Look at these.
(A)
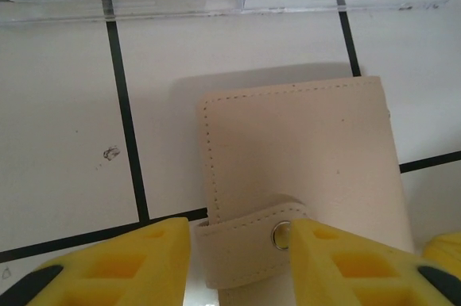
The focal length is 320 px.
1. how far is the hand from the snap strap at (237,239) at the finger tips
Roughly 14 mm.
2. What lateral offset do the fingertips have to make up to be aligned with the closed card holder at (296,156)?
About 21 mm to the right, I think.
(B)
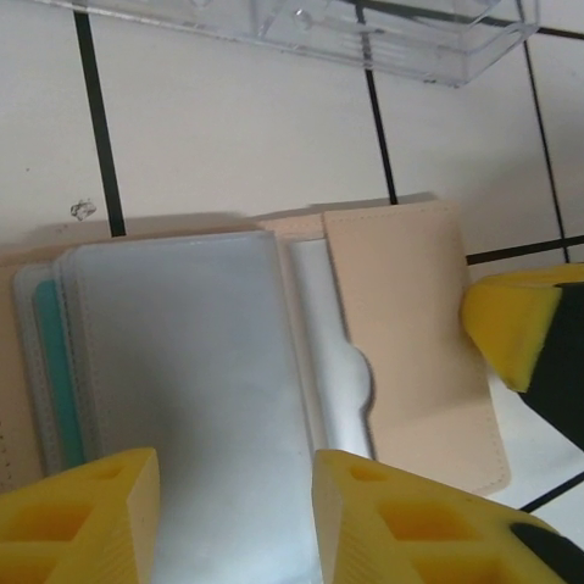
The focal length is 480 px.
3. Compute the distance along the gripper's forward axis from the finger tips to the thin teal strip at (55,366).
About 24 mm, forward only.
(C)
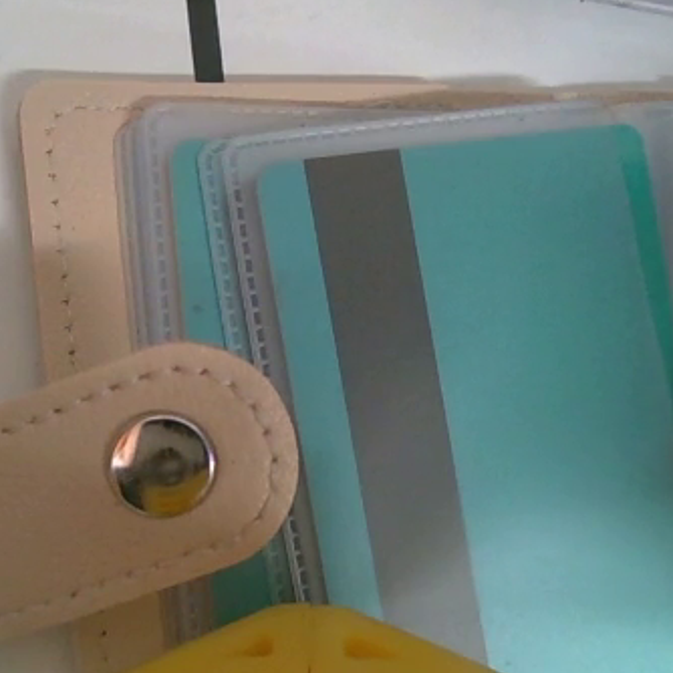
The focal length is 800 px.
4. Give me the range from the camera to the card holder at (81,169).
The card holder at (81,169) sits about 98 mm away.
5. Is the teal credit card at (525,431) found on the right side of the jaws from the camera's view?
Yes
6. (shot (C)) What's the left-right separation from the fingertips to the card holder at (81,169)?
About 28 mm to the left.
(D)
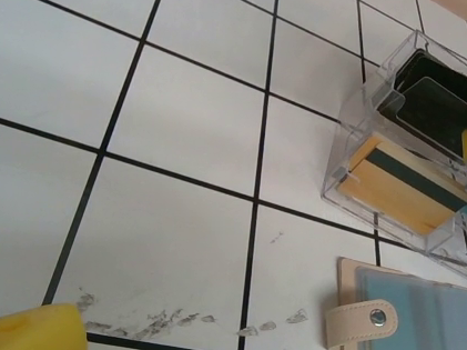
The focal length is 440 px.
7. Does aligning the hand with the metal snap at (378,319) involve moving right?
Yes
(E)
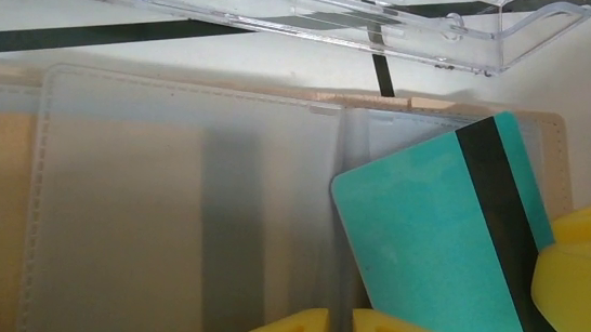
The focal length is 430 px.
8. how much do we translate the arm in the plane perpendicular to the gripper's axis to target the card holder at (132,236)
I'd say 42 mm to the left and 23 mm up.
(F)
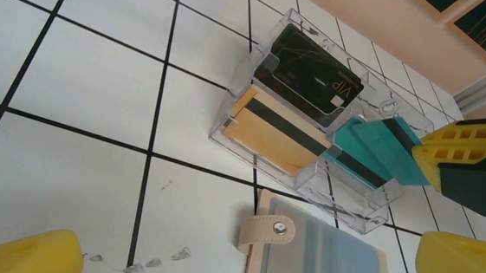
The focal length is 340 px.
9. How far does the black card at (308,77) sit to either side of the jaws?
56 mm to the right to line up with the black card at (308,77).
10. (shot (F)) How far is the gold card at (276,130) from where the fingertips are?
Roughly 215 mm.
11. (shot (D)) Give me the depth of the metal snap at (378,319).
I'd estimate 258 mm.
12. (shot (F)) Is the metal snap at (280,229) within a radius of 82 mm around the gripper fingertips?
No
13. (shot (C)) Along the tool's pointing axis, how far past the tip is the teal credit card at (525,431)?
That'd be 20 mm.
